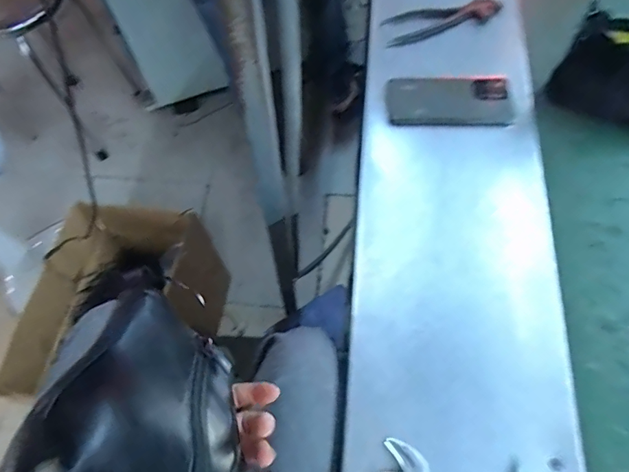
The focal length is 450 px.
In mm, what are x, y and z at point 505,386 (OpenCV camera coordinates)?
(200, 158, 470)

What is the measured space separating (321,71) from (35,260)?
107.6cm

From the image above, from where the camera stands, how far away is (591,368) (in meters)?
0.49

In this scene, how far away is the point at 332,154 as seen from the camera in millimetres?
1487

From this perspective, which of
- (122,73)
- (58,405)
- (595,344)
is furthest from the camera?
(122,73)

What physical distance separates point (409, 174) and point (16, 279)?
1358 millimetres

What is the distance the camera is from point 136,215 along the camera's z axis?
3.320 feet

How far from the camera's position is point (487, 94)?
62.9cm

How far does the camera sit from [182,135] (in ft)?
5.53

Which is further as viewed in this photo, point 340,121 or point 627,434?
point 340,121

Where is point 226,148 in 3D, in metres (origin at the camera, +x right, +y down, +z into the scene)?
(-0.335, -0.333, 1.714)

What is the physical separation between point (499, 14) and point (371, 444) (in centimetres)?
66.6

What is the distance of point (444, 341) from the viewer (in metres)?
0.50

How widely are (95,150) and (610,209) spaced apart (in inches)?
60.52

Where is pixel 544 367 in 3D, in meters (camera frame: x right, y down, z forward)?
(0.241, 0.137, 0.471)

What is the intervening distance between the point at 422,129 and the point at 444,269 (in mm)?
205

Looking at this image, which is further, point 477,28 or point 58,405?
point 477,28

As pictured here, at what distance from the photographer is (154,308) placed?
12.14 inches

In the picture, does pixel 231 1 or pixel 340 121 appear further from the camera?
pixel 340 121

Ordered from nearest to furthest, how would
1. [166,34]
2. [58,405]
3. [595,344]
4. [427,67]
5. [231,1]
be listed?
[58,405] → [231,1] → [595,344] → [427,67] → [166,34]

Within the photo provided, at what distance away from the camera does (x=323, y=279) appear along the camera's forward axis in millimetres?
1311

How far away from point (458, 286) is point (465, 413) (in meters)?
0.14

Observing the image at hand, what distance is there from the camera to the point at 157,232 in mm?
1049
